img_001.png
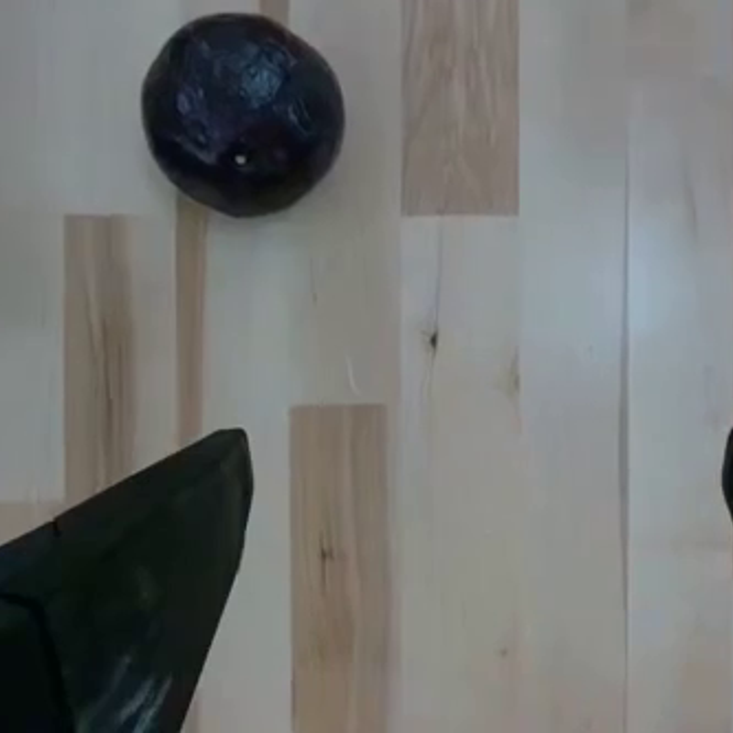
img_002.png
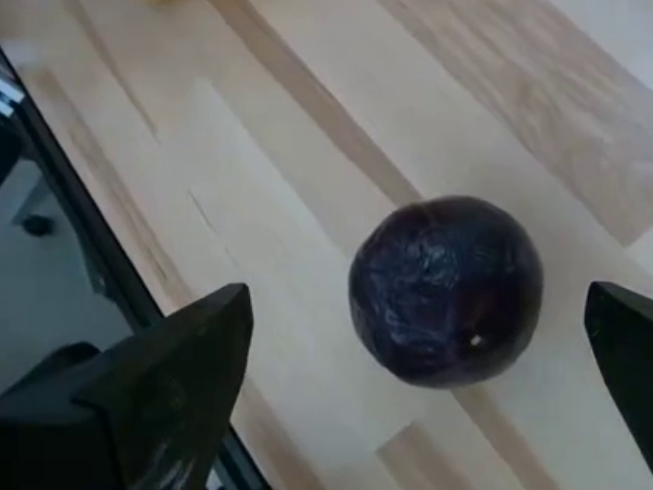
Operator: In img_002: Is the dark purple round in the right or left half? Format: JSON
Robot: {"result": "right"}
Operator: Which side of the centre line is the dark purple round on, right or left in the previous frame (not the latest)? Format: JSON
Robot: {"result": "left"}
